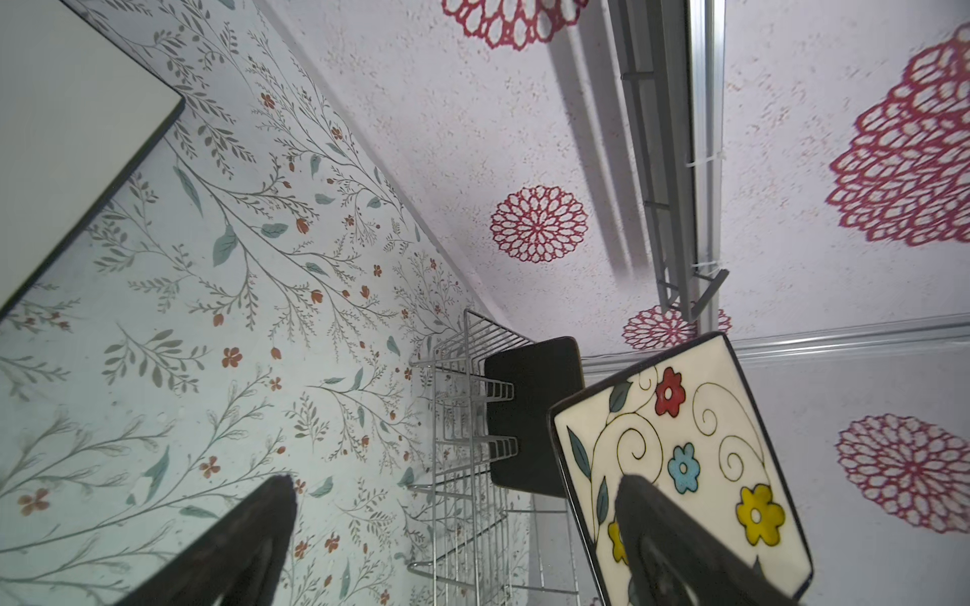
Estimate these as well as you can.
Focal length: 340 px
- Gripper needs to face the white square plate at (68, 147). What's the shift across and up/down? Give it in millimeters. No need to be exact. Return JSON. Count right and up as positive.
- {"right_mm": -232, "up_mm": 74}
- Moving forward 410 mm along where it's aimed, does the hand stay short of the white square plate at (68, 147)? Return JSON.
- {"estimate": false}
